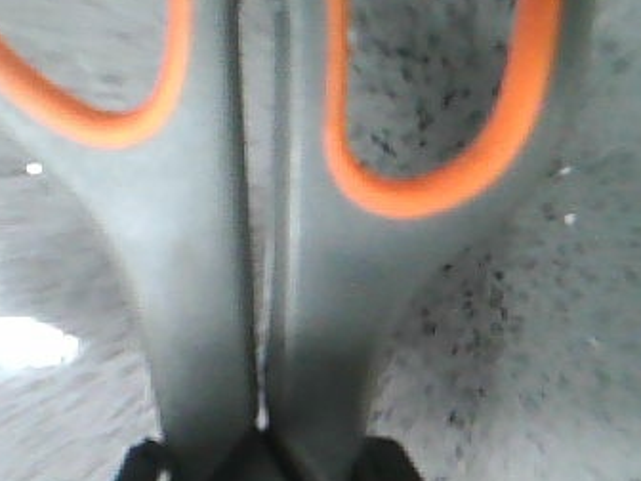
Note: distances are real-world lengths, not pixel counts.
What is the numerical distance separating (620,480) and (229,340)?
0.455 ft

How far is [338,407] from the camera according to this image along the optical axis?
0.11m

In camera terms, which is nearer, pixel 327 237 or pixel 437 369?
pixel 327 237

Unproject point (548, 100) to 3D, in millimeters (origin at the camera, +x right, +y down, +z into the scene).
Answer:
(23, -14, 97)

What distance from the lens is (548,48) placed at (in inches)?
3.72

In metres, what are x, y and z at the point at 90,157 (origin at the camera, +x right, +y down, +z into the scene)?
(-0.024, -0.009, 0.095)

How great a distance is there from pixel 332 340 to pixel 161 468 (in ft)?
0.08

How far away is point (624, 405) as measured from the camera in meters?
0.21

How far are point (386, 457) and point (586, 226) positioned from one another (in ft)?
0.35

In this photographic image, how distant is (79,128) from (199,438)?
0.127 ft

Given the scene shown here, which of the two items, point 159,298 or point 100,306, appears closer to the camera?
point 159,298

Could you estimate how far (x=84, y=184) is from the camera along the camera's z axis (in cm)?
9.7

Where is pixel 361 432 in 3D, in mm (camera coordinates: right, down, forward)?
(5, 22, 110)

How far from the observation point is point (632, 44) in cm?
19.8

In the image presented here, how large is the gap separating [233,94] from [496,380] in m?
0.13

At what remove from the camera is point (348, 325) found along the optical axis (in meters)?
0.10

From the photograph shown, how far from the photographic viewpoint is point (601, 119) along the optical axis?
0.20 metres

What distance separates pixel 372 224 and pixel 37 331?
113 millimetres

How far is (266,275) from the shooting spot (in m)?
0.17

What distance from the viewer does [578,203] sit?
0.20 metres
